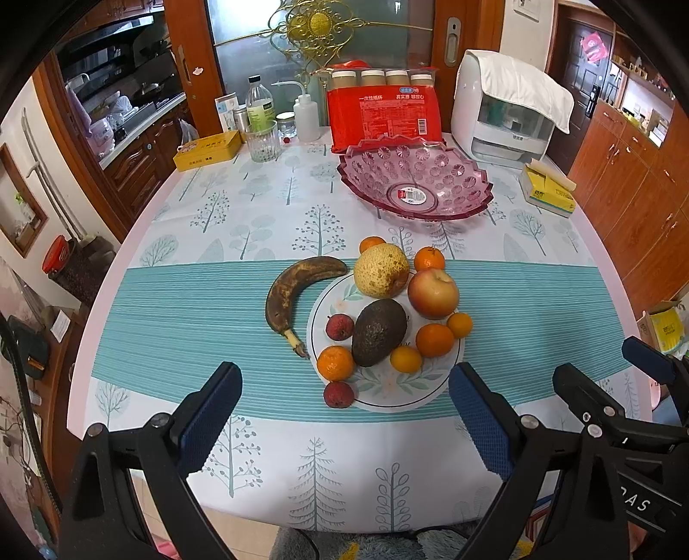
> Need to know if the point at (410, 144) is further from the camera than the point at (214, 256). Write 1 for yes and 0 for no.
1
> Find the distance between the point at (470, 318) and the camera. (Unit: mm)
307 millimeters.
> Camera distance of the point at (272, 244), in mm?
417 millimeters.
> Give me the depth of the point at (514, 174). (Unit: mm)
536 millimeters.
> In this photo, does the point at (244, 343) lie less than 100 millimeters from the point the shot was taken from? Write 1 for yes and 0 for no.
0
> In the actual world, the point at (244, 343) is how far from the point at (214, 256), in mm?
175 millimeters.
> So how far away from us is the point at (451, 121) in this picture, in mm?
572 millimeters.
